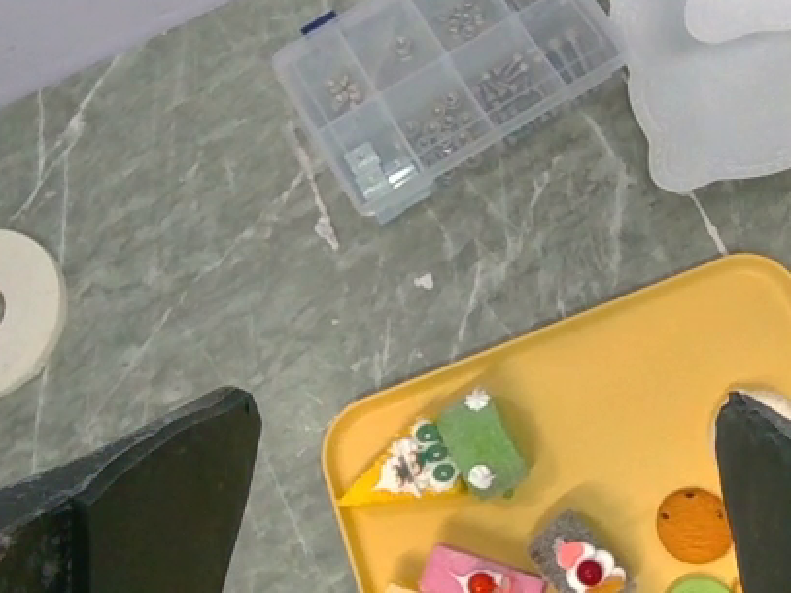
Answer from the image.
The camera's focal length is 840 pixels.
Input: For the green cake located at <492, 467> to reach the location of the orange container located at <613, 383>, what distances along the camera's left/right, up/down and forward/back are needed?
(a) right: 0.072 metres, down: 0.042 metres, forward: 0.048 metres (b) left: 0.072 metres, down: 0.042 metres, forward: 0.048 metres (c) left: 0.072 metres, up: 0.042 metres, forward: 0.048 metres (d) right: 0.072 metres, up: 0.042 metres, forward: 0.048 metres
Output: (d)
Input: In camera terms, the target is the pink cake located at <469, 582>: what left/right, up/down and forward/back move should the green cake located at <492, 467> make to get there?
(a) left: 0.012 metres, down: 0.058 metres, back: 0.017 metres (b) left: 0.012 metres, up: 0.058 metres, back: 0.017 metres
Output: (a)
Input: Would the green cake located at <492, 467> be narrow enough for fingers opened to 0.06 metres?
(a) Yes (b) No
Output: (a)
